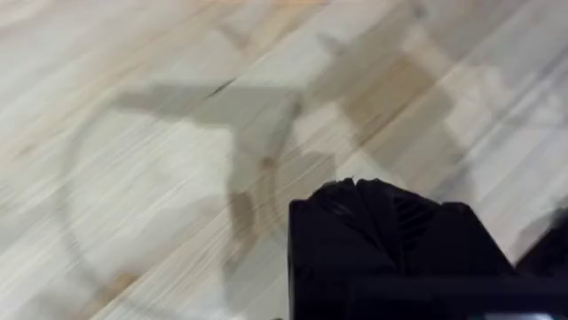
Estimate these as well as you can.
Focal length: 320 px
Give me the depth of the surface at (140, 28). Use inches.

11.3 in

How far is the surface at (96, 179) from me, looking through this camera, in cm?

28.7 cm

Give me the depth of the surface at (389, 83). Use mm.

349 mm

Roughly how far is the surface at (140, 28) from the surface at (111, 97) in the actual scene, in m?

0.066 m

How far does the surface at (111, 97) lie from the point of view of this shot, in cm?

28.6 cm

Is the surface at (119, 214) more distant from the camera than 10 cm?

Yep

